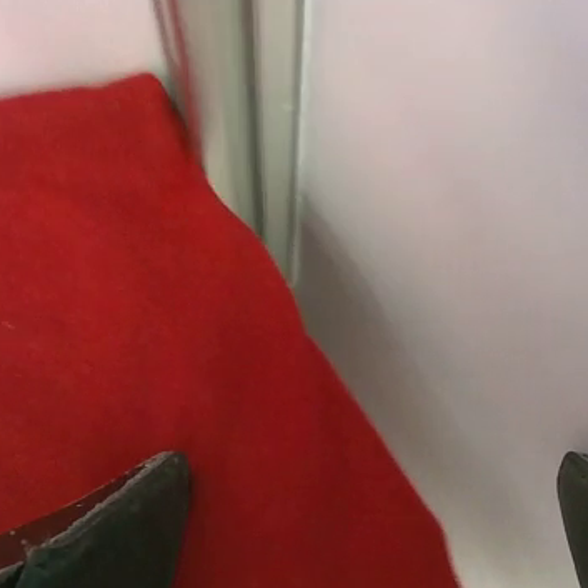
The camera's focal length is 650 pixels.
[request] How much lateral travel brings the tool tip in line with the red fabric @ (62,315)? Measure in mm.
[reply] Just about 76mm to the left.
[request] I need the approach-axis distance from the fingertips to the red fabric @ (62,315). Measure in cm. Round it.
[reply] Roughly 3cm ahead of the tips.
